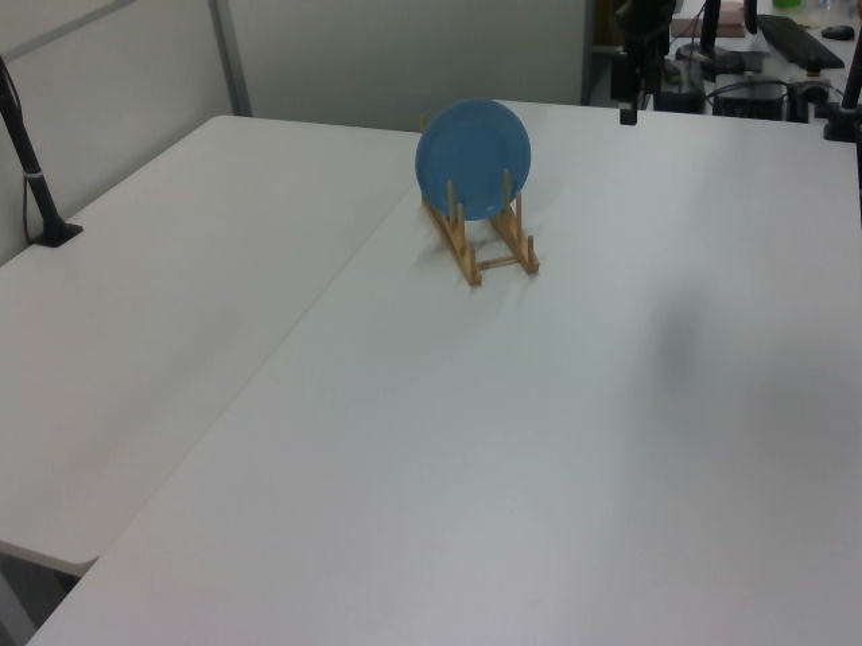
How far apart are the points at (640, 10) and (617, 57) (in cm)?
5.9
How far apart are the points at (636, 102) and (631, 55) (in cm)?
7.2
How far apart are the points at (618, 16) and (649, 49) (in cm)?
5.9
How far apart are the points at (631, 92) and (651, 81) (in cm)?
12.2
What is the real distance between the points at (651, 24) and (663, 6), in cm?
2.5
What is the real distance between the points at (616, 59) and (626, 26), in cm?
4.3
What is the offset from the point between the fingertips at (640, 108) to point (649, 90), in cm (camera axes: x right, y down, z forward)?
2.0, -3.1, 2.6
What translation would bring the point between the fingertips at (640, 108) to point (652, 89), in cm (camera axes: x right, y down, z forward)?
2.2, -3.2, 2.2
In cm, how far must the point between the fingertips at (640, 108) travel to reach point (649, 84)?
4.7
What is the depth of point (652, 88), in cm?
113.1
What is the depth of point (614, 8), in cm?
101.4
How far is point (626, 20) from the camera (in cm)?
100.6
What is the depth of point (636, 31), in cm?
100.8
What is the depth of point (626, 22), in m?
1.007
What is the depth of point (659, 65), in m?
1.106
